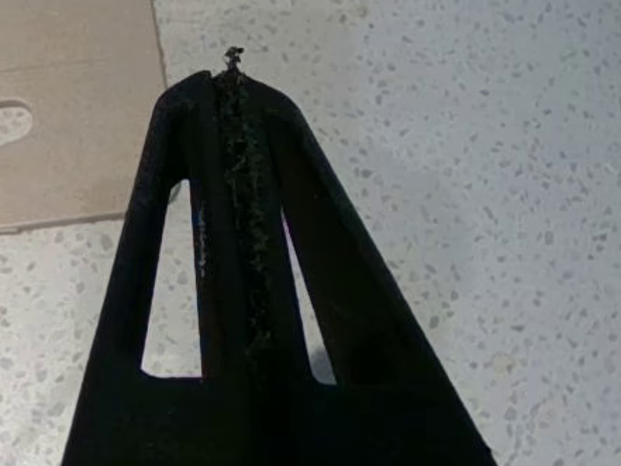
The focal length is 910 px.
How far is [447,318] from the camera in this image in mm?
314

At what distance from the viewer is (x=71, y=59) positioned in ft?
1.045

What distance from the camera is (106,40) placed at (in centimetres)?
32.4

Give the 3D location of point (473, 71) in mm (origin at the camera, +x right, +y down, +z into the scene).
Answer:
(59, -61, 350)

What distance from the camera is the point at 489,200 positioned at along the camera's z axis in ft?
1.091

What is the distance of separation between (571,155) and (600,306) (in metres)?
0.055

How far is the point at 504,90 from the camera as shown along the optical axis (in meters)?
0.350

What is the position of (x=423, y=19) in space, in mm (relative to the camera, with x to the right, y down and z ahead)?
(42, -82, 354)

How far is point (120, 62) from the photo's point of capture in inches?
12.66

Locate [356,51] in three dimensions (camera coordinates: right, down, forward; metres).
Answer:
(0.016, -0.068, 0.344)

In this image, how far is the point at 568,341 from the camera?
1.049 ft

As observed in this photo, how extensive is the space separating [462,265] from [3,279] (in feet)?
0.505

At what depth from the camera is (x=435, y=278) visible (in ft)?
1.045

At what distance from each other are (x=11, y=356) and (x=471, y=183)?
0.168 m

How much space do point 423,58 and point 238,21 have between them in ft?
0.231

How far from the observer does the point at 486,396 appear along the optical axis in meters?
0.308

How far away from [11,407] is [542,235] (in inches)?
7.37

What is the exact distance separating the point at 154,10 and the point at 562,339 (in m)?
0.183
